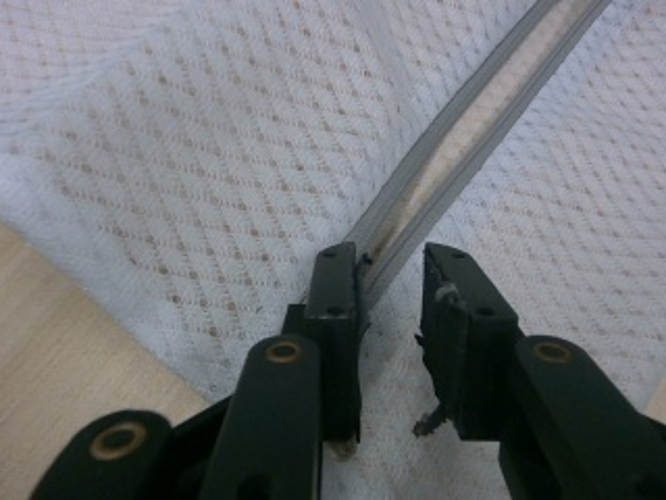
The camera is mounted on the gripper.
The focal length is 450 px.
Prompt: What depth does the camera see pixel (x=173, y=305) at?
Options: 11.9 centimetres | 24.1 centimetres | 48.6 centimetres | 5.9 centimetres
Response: 11.9 centimetres

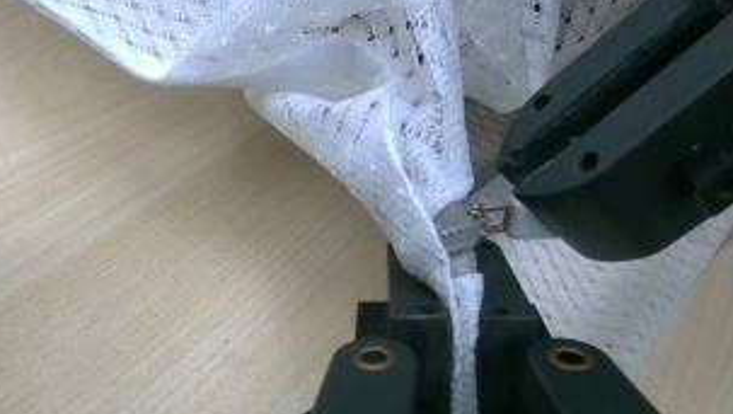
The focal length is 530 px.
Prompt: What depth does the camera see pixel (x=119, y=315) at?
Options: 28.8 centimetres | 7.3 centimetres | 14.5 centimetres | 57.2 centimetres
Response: 14.5 centimetres

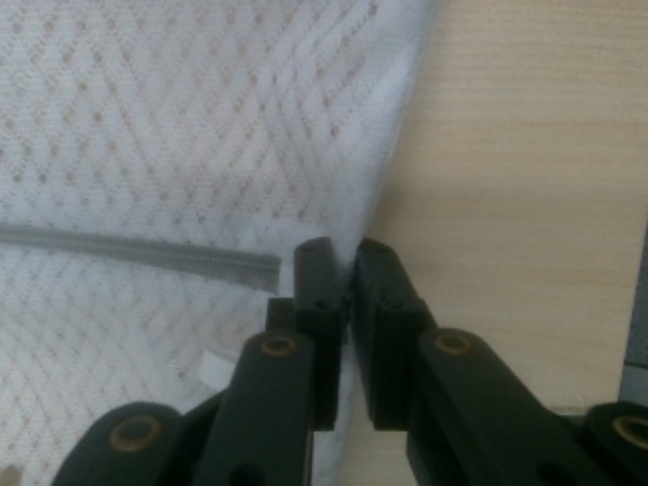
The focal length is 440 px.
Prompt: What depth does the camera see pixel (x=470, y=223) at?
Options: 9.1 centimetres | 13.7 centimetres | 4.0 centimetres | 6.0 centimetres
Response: 13.7 centimetres

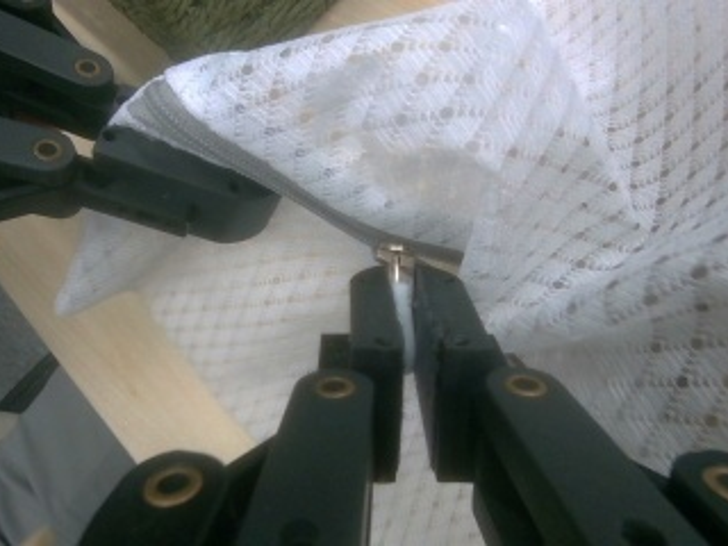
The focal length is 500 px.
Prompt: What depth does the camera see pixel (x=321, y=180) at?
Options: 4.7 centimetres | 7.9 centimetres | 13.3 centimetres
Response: 13.3 centimetres

